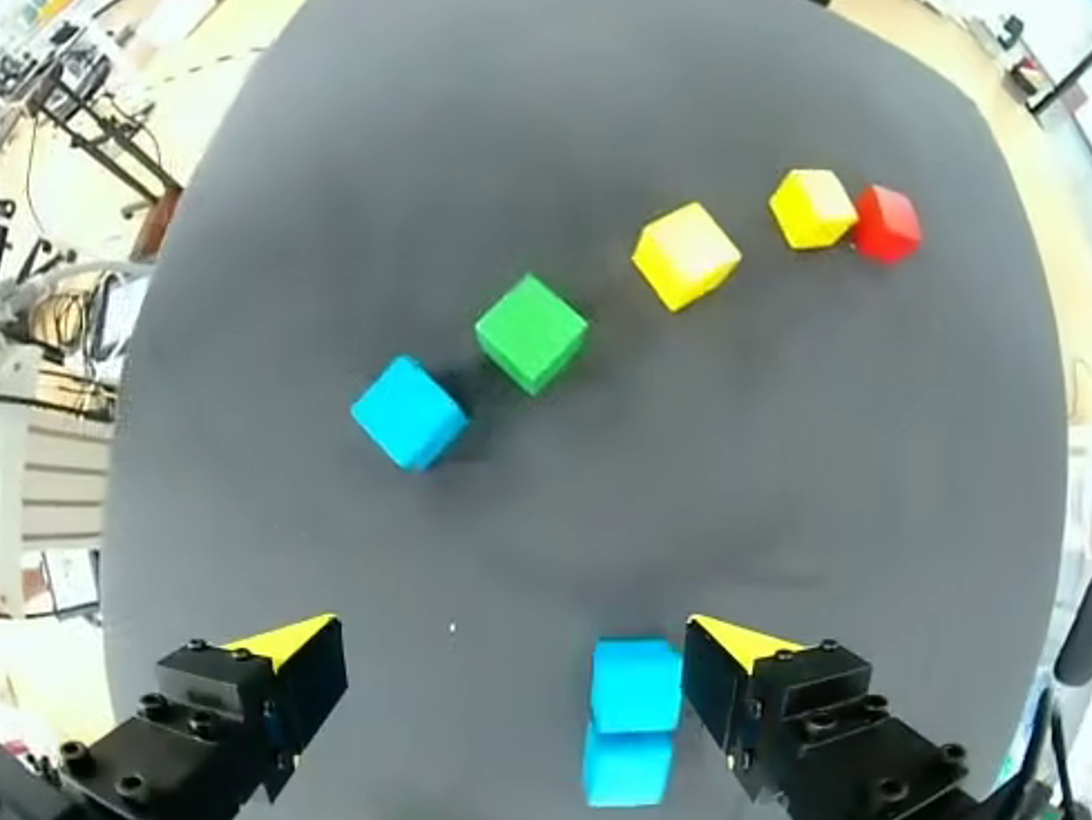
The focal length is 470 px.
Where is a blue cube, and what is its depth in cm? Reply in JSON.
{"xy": [405, 412], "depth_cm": 16.2}
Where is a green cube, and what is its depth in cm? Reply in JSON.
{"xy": [532, 334], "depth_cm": 16.4}
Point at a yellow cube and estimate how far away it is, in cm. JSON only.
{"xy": [811, 204], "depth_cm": 16.7}
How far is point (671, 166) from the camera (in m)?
0.198
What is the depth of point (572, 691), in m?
0.182
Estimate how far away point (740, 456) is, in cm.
18.8
